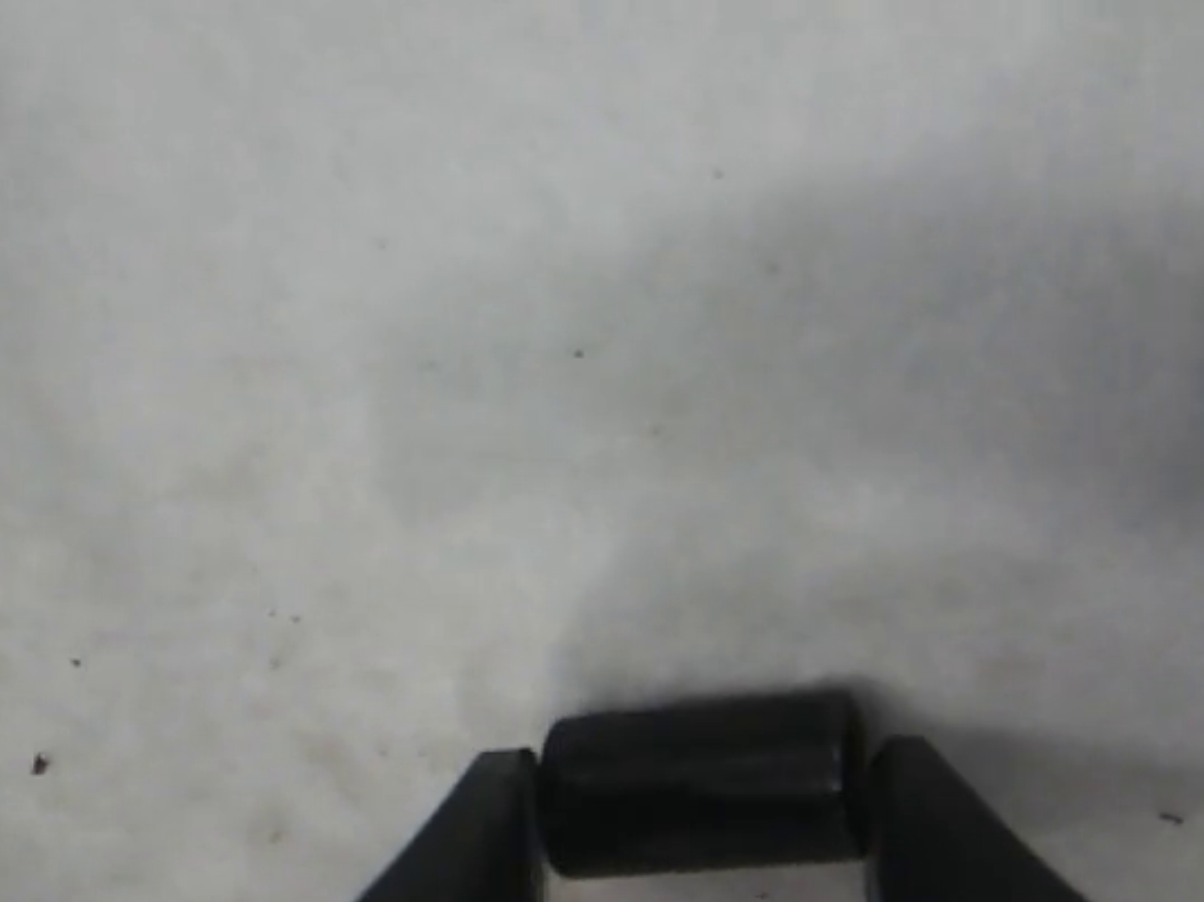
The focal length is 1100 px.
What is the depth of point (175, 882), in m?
0.143
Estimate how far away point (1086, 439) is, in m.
0.108
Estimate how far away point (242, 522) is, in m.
0.125
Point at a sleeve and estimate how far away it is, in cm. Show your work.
Position in the image: (701, 795)
Edges: (695, 702), (707, 870)
Apparent size = √((707 − 695)² + (870 − 702)²) = 168 px
Physical size ≈ 1.7 cm
Depth = focal length × physical size ÷ apparent size = 1100 × 1.7 ÷ 168 = 11.1 cm
